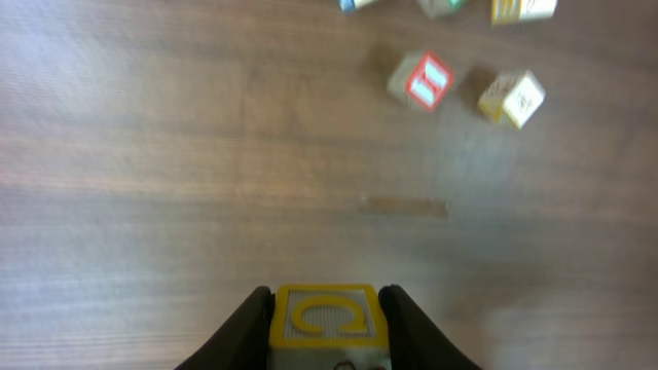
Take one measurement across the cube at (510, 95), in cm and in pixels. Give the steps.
True size ≈ 4.0 cm
Opposite edges: (494, 82), (532, 113)
Apparent size = √((532 − 494)² + (113 − 82)²) = 49 px
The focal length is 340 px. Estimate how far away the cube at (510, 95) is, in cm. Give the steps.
Distance from the camera = focal length × true size / apparent size = 340 × 4.0 / 49 = 27.8 cm
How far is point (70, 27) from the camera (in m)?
0.203
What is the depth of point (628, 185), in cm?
35.4
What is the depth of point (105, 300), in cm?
25.9
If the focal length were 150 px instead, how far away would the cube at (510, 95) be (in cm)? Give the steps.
Distance from the camera = focal length × true size / apparent size = 150 × 4.0 / 49 = 12.2 cm
